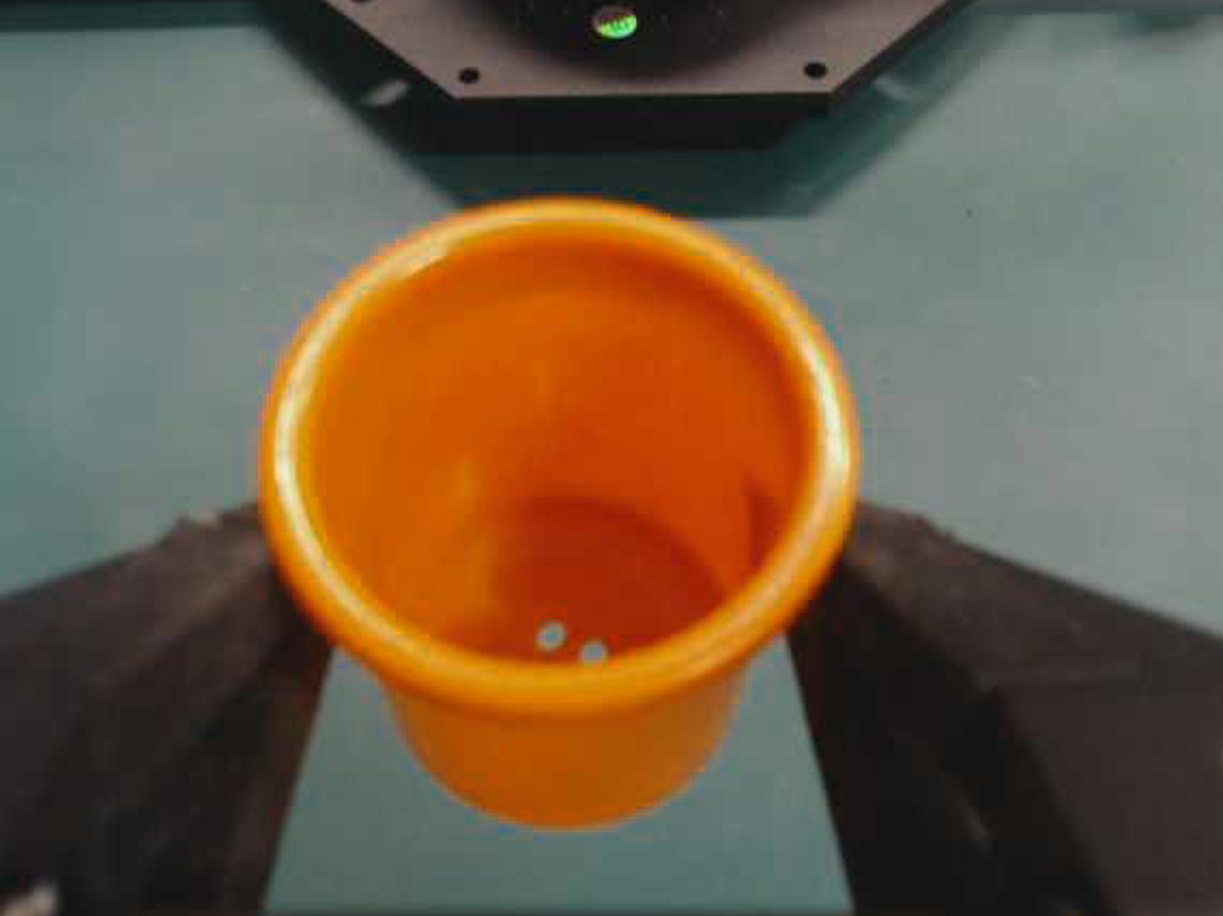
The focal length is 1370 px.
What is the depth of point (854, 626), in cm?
11.7
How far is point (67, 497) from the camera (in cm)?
25.5
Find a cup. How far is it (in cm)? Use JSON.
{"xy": [562, 487], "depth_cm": 16.1}
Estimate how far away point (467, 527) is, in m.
0.161
